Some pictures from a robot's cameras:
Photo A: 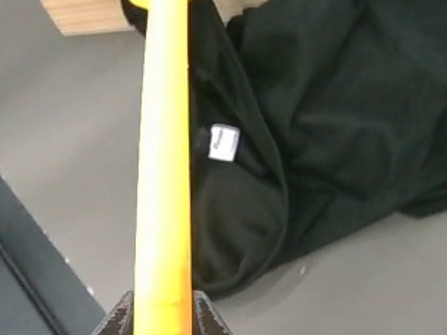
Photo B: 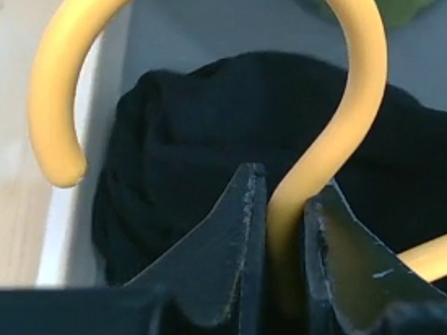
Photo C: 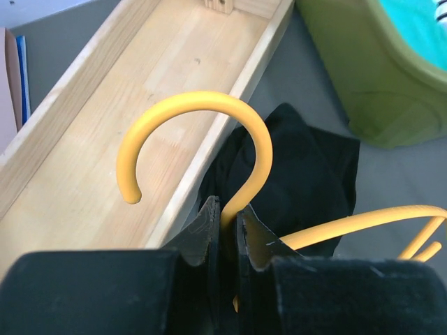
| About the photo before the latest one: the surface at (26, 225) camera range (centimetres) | 41.7 |
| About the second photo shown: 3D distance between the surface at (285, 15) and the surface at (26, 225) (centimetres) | 22.8 |
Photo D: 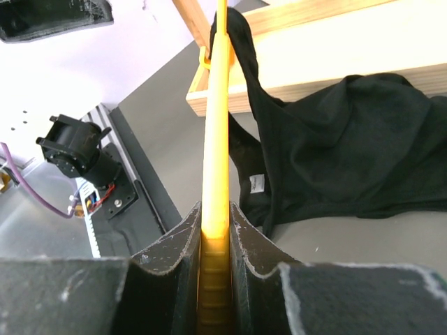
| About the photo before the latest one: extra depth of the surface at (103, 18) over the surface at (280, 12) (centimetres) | 8.4 |
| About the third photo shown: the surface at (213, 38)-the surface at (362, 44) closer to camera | surface at (362, 44) |
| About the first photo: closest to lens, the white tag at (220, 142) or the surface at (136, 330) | surface at (136, 330) |
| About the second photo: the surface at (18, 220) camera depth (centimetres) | 41.9 |
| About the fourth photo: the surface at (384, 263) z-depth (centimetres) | 28.8 |
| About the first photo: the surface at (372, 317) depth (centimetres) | 36.8 |
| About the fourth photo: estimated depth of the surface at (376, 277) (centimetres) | 3.3 |
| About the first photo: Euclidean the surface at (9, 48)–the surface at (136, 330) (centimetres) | 54.2 |
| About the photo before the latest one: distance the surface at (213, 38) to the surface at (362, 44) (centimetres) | 24.4 |
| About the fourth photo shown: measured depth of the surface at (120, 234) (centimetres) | 46.7 |
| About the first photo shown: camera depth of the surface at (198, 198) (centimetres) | 41.6 |
